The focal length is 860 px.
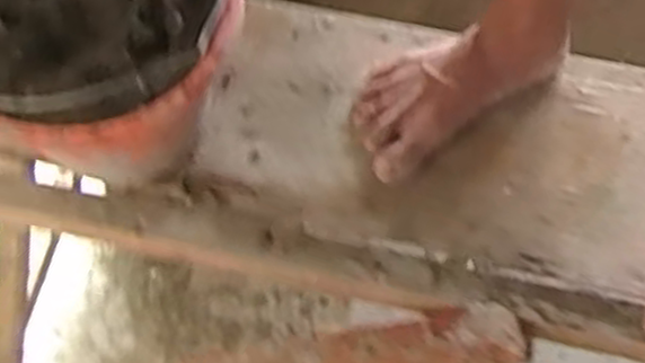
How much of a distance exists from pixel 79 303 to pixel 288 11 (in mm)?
899

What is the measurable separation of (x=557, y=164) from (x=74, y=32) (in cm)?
42.6

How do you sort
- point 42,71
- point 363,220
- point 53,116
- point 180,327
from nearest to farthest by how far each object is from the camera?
point 53,116 < point 42,71 < point 363,220 < point 180,327

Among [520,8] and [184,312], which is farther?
[184,312]

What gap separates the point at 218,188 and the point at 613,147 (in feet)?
1.176

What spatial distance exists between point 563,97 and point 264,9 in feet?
0.979

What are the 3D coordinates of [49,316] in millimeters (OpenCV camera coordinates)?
(-473, 233, 1512)

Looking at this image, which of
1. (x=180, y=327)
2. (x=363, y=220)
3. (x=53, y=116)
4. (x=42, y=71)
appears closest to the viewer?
(x=53, y=116)

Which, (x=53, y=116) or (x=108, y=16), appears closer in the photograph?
(x=53, y=116)

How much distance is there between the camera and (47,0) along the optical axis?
68.8 centimetres

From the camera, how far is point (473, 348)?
710 mm

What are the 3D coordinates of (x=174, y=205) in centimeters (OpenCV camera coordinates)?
(-12.6, 2.1, 74.1)

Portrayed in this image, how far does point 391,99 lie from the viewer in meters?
0.771

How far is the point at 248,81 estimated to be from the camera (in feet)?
2.613

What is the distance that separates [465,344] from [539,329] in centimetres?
6.7

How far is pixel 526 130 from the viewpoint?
0.778 meters

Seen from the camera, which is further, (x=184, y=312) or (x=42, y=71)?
(x=184, y=312)

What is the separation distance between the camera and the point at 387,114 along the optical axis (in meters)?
0.766

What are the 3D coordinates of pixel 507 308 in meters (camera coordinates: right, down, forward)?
(0.155, 0.106, 0.717)

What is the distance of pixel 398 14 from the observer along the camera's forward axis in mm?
2034

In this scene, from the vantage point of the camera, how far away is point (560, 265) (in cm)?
73.0

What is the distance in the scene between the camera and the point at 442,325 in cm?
74.2

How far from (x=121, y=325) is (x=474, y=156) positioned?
38.26 inches
